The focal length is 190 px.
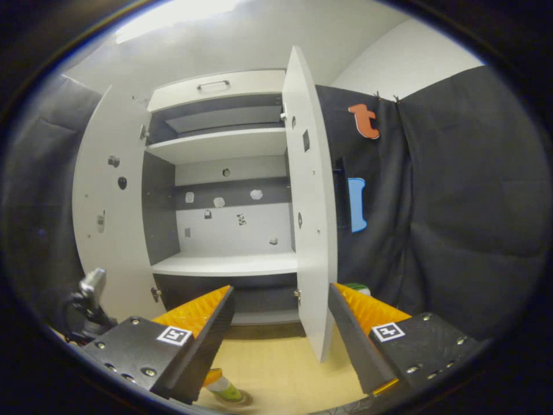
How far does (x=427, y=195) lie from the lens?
2.599 feet

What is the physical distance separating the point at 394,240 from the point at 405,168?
0.493 metres

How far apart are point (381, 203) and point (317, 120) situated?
846mm

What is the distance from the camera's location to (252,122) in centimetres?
74.5

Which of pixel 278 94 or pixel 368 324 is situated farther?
pixel 278 94

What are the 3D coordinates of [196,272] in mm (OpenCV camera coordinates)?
(-250, 227, 505)

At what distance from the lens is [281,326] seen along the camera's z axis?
0.566 meters

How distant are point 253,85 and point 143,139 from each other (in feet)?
1.352

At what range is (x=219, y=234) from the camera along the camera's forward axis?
0.751 metres

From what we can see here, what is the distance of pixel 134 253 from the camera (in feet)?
1.253

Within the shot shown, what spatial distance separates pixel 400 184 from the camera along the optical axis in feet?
2.909

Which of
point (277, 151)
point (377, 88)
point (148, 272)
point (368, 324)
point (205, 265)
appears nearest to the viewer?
point (368, 324)

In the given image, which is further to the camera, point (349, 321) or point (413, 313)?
point (413, 313)

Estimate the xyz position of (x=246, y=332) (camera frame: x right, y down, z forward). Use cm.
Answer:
(-11.1, 51.5, 52.4)

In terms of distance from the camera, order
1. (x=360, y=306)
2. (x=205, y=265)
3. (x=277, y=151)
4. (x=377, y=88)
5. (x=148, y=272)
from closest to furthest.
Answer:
1. (x=360, y=306)
2. (x=148, y=272)
3. (x=205, y=265)
4. (x=277, y=151)
5. (x=377, y=88)

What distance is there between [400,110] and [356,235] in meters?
1.041

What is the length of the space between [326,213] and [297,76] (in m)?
0.317

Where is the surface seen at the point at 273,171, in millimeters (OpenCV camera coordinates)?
(-11, -173, 767)

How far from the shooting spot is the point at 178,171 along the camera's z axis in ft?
2.387

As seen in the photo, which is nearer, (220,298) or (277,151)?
(220,298)

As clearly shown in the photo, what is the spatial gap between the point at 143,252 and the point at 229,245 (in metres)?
0.379

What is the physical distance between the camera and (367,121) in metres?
0.892

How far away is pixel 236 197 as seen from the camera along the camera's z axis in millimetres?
755
